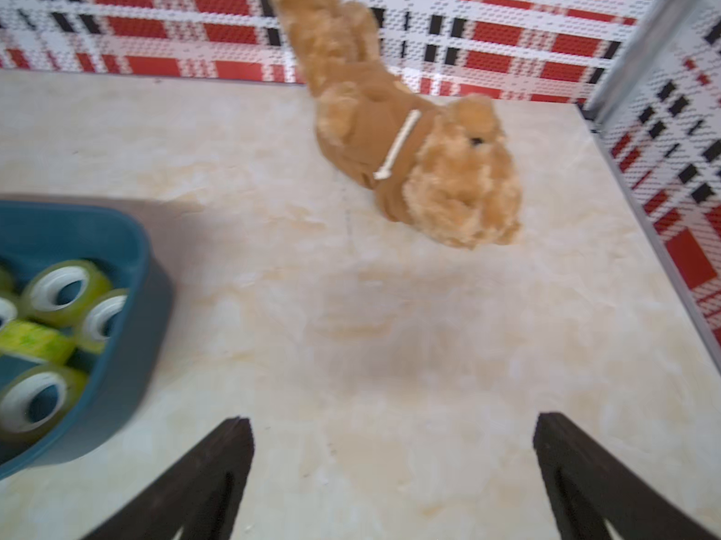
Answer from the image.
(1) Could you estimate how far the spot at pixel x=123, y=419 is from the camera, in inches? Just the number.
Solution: 9
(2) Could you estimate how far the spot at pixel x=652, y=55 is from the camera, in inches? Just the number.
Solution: 15
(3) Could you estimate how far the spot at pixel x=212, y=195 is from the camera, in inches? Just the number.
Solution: 14
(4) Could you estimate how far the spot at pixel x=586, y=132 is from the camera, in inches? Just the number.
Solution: 17
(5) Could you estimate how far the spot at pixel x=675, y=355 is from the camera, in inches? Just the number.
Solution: 11
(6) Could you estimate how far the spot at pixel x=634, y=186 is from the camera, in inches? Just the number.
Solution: 17
